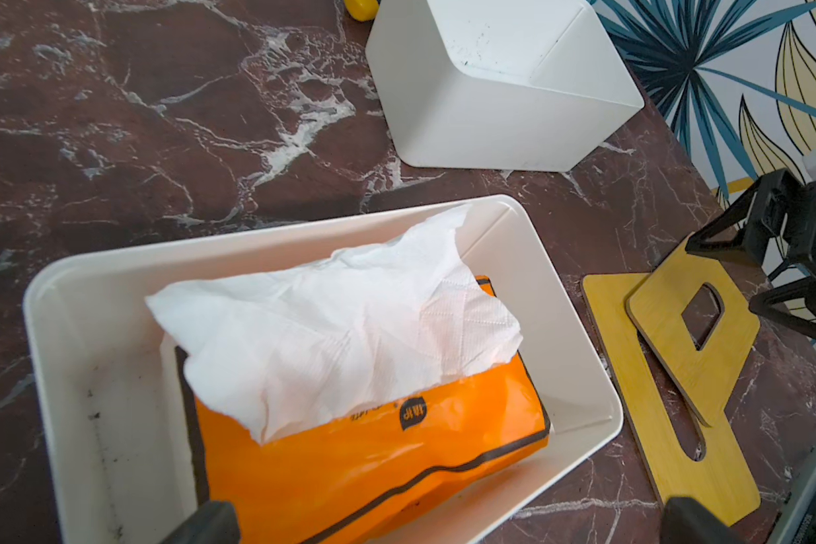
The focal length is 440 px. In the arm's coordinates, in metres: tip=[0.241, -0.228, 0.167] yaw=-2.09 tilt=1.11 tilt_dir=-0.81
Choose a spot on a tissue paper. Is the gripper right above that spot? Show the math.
Tissue paper: pixel (310, 342)
Going straight down, the gripper lands at: (334, 535)
Error right in the image ~ -0.022 m
Error up in the image ~ 0.055 m
Image right, in the arm's axes = (cos(yaw), sin(yaw)) = (cos(-2.09), sin(-2.09)) = (-0.496, -0.868)
Image up, in the arm's axes = (-sin(yaw), cos(yaw)) = (0.868, -0.496)
Move = error right * image right + error up * image up = -0.022 * (-0.496, -0.868) + 0.055 * (0.868, -0.496) = (0.059, -0.008) m
Goal = tip + move = (0.241, -0.228) + (0.059, -0.008) = (0.300, -0.236) m
Distance to move = sqrt(0.059**2 + (-0.008)**2) = 0.060 m
Lined up (within 0.02 m)? 0.060 >= 0.02, so no
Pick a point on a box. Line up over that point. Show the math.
Box: pixel (504, 83)
Going straight down, the gripper lands at: (334, 535)
Error right in the image ~ 0.074 m
Error up in the image ~ 0.246 m
Image right, in the arm's axes = (cos(yaw), sin(yaw)) = (cos(-2.09), sin(-2.09)) = (-0.496, -0.868)
Image up, in the arm's axes = (-sin(yaw), cos(yaw)) = (0.868, -0.496)
Move = error right * image right + error up * image up = 0.074 * (-0.496, -0.868) + 0.246 * (0.868, -0.496) = (0.177, -0.186) m
Goal = tip + move = (0.241, -0.228) + (0.177, -0.186) = (0.418, -0.414) m
Distance to move = sqrt(0.177**2 + (-0.186)**2) = 0.257 m
Already lined up (within 0.02 m)? 0.257 >= 0.02, so no
